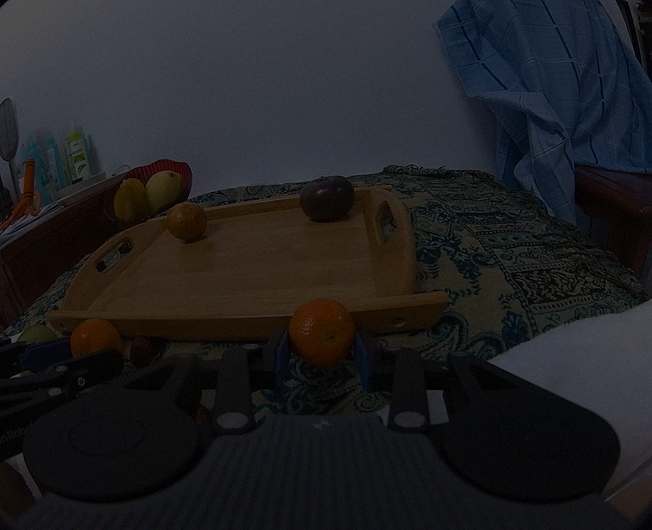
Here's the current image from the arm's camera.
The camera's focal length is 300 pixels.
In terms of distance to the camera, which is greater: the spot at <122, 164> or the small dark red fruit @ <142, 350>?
spot at <122, 164>
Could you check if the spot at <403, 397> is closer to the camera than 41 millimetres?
No
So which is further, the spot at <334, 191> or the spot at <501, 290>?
spot at <334, 191>
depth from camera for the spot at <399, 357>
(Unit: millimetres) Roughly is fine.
91
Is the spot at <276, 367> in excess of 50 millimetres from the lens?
Yes
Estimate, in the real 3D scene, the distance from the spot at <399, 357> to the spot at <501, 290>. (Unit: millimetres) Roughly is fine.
170
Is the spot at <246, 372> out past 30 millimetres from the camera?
Yes
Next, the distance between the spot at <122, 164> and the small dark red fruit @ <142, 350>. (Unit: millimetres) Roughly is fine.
830
